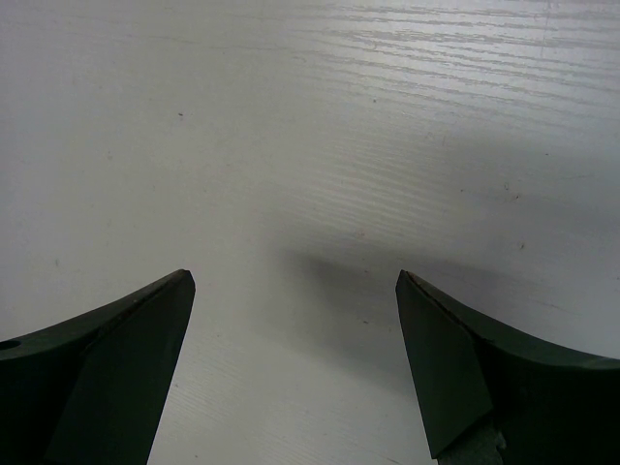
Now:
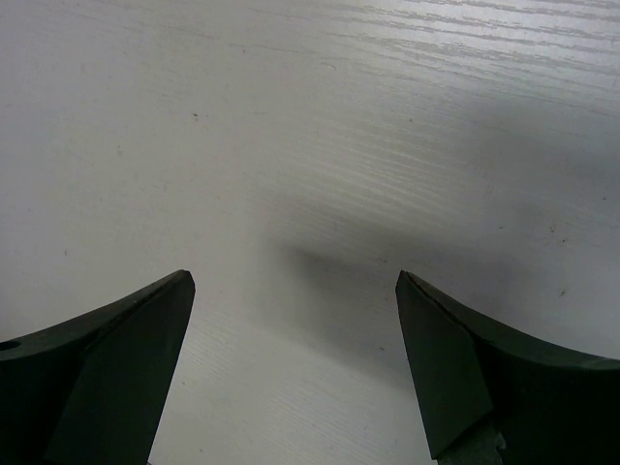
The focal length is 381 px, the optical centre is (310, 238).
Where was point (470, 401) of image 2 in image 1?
on the gripper
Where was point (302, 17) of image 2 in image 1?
[274, 16]
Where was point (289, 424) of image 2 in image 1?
[287, 416]
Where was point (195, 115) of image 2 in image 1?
[181, 115]
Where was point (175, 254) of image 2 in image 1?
[167, 252]
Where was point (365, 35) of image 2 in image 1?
[331, 26]
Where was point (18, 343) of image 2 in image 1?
on the gripper
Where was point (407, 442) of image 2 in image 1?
[403, 417]
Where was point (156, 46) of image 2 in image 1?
[143, 54]
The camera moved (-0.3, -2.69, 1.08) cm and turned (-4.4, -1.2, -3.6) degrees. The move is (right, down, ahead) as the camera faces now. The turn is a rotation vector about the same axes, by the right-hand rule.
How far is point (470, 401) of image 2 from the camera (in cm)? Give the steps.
Same point in image 1: it moves with the camera, so can't triangulate
Depth ≈ 8.3 cm
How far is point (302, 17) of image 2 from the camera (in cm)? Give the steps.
Same point in image 1: (274, 16)
Lens distortion: small
Without the rotation = (274, 16) rotated by (4.4, 1.2, 3.6) degrees = (296, -26)
Shift in y = -26 − 17 = -43 px
Pixels from centre = -26 − 238 = -264 px
Depth = (focal length × move down − pixels from centre × move ahead) / shift = (381 × (-2.69) − (-264) × 1.08) / (-43) = (-1024.89 − (-285.12)) / (-43) = -739.77 / (-43) = 17.2 cm
